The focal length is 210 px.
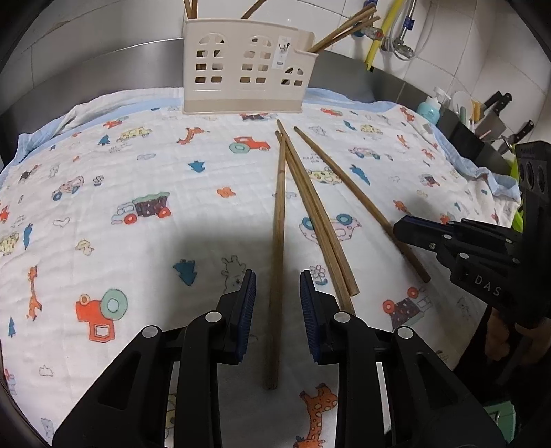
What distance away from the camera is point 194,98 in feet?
0.794

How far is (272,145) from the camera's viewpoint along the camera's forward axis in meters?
0.232

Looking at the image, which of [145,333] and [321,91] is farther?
[321,91]

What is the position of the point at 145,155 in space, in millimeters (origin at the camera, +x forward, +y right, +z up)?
(185, -139, 71)

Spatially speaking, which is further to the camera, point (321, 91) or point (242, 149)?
point (321, 91)

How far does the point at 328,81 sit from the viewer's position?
1.354ft

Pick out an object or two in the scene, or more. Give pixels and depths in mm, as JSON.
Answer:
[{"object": "beige utensil holder", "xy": [246, 65], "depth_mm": 224}, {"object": "teal bottle", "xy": [429, 110], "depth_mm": 403}, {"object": "printed cloth", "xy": [138, 172], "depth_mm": 169}]

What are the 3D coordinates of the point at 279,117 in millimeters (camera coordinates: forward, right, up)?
(284, 2, 154)

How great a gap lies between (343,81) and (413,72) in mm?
307

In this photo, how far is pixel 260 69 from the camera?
0.234 m

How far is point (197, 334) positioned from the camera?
0.215 ft

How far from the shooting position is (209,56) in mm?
197

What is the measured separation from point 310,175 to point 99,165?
0.232 m

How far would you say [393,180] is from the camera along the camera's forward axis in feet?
0.797

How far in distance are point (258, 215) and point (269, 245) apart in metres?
0.028

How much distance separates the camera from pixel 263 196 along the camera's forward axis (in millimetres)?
178

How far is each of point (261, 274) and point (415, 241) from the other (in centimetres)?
12.2

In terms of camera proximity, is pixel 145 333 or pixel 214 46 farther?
pixel 214 46
